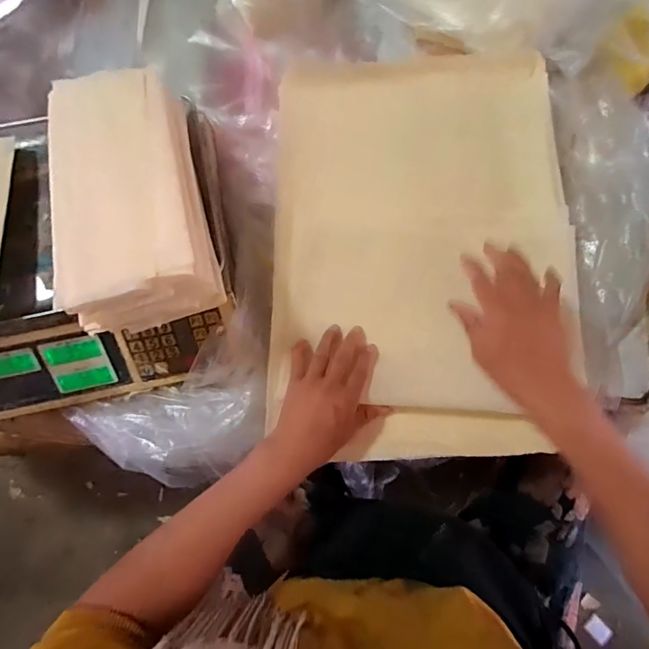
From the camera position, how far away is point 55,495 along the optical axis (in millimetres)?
1020

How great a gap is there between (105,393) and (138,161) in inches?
10.44

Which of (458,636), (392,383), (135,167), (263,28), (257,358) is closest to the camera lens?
(458,636)

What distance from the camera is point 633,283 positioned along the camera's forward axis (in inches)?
20.11

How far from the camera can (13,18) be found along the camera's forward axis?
24.21 inches

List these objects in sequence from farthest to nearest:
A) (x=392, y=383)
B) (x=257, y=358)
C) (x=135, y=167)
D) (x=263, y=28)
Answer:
(x=263, y=28) → (x=257, y=358) → (x=392, y=383) → (x=135, y=167)

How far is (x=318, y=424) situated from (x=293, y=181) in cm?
29.3

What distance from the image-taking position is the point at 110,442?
503 millimetres

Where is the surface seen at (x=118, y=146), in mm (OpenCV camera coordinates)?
(-191, -166, 416)

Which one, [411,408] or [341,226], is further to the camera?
[341,226]

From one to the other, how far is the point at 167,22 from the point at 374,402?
24.66 inches

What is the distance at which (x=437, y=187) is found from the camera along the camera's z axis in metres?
0.519

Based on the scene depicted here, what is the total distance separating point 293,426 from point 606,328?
1.292 ft

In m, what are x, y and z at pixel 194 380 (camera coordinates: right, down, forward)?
(-0.149, 0.064, 0.516)

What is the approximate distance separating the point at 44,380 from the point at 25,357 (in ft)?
0.111

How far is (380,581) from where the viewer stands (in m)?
0.424

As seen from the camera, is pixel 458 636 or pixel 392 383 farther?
pixel 392 383

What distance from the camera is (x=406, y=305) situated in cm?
50.8

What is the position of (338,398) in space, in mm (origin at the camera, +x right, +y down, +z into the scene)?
(14, 71, 424)

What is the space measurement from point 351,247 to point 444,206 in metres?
0.122

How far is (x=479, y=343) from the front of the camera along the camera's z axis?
0.384 m

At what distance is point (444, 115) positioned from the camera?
0.547 meters
